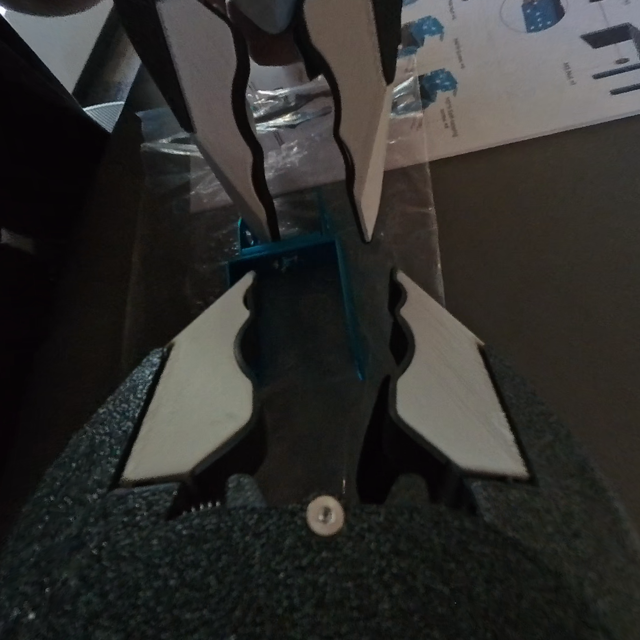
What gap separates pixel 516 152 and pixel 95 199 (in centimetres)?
25.6

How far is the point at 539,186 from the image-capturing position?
6.02 inches

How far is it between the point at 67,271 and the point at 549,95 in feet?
0.970

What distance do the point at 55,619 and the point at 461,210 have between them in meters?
0.182

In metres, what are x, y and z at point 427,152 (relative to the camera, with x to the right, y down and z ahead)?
(0.058, -0.090, 0.170)

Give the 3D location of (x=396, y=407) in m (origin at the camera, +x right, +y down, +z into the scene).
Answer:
(0.017, 0.019, 0.075)

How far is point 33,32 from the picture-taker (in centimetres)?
121.8

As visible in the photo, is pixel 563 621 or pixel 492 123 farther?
pixel 492 123

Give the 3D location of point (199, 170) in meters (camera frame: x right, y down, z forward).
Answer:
(-0.076, -0.095, 0.204)

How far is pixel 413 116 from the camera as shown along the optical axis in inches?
6.91

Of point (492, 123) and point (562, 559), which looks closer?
point (562, 559)

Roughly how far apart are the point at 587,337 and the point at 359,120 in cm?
13.1

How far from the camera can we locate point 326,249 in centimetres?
15.5

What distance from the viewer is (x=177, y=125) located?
0.215 meters

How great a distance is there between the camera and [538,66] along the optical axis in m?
0.163

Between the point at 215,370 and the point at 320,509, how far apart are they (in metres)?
0.044

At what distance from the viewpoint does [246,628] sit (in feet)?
0.141

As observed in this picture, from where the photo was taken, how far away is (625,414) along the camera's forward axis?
5.06 inches

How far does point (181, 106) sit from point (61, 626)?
148 mm

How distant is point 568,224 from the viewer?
0.147m
